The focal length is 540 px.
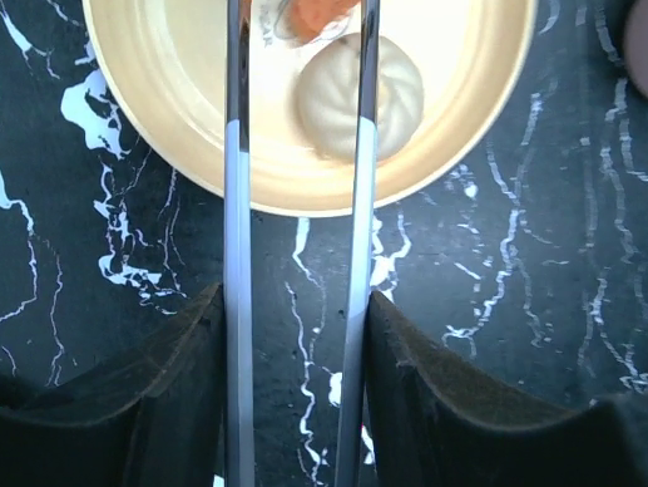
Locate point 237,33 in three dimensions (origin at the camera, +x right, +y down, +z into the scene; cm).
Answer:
(-2.3, -5.6, 14.2)

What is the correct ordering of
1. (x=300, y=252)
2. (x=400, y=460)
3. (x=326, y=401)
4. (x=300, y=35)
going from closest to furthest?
1. (x=400, y=460)
2. (x=300, y=35)
3. (x=300, y=252)
4. (x=326, y=401)

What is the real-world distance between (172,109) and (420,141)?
12.0cm

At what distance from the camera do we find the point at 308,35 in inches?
9.63

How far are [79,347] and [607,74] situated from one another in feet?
1.027

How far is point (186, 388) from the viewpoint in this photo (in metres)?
0.085

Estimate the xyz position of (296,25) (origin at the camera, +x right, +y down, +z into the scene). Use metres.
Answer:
(-0.012, -0.097, 0.240)

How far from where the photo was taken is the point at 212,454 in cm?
10.9

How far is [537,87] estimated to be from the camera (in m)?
0.286

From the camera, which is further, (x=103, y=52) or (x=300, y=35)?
(x=300, y=35)

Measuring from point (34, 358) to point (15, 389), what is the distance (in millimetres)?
20

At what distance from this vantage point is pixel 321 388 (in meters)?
0.305

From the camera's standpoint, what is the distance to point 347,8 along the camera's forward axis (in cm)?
24.6

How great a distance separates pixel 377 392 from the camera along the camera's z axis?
0.342ft

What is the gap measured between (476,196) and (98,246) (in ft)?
0.652

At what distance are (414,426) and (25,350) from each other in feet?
0.855

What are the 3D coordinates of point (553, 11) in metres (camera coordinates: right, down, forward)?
(0.118, -0.119, 0.278)

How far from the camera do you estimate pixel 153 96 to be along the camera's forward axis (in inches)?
9.61

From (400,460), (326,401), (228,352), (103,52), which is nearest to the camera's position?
(400,460)

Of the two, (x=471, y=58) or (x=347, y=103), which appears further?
(x=471, y=58)

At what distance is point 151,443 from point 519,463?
42mm

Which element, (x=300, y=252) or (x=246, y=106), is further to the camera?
(x=300, y=252)

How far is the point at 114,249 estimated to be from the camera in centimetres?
26.9
